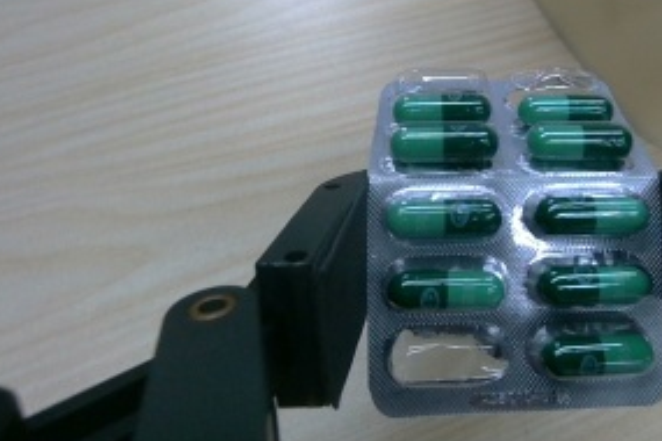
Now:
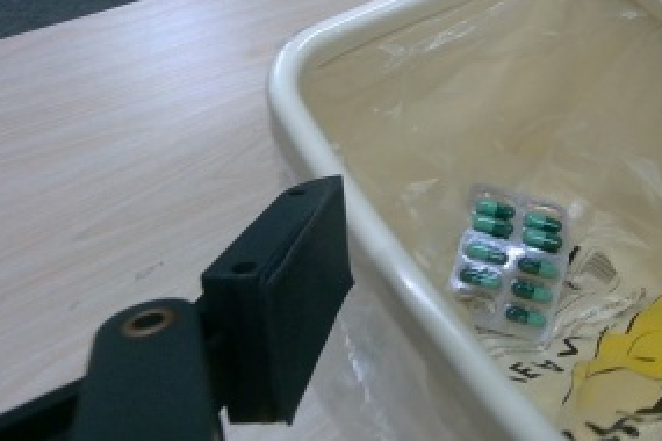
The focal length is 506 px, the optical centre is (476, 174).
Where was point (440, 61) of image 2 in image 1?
out of view
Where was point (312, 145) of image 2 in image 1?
out of view
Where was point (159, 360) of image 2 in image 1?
on the gripper
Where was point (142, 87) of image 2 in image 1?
out of view
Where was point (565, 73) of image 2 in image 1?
out of view
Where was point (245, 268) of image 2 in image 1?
on the gripper
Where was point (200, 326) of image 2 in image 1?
on the gripper
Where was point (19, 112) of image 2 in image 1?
out of view
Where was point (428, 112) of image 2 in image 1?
out of view
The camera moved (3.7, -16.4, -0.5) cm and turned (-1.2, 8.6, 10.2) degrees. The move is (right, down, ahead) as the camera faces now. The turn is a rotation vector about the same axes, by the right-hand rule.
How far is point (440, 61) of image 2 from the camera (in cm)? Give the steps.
Same point in image 1: out of view, so can't triangulate
Depth ~ 20.6 cm
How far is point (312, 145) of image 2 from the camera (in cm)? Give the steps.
Same point in image 1: out of view, so can't triangulate
Depth ~ 13.3 cm
